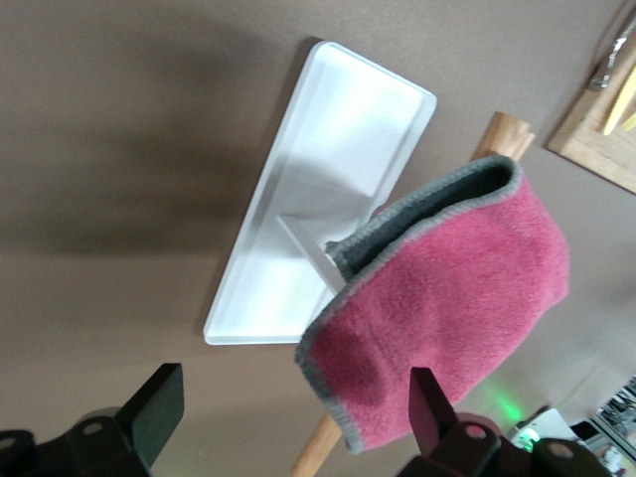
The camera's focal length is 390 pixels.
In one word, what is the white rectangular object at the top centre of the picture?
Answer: Tray
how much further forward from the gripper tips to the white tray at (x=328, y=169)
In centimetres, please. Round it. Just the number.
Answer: 12
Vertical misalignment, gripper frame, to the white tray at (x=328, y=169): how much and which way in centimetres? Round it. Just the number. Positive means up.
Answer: +10
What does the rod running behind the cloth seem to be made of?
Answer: It seems to be made of wood.
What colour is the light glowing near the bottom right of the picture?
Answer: Bright green
